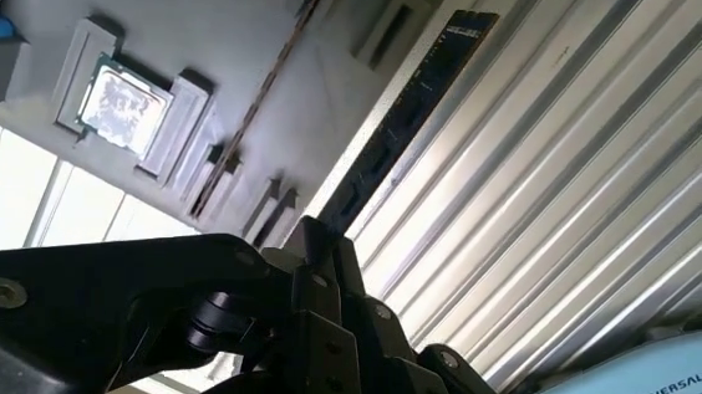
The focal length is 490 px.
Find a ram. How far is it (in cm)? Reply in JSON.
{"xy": [410, 107], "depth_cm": 14.0}
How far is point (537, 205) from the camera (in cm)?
28.0
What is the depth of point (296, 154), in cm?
25.6
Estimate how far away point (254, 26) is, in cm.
22.8
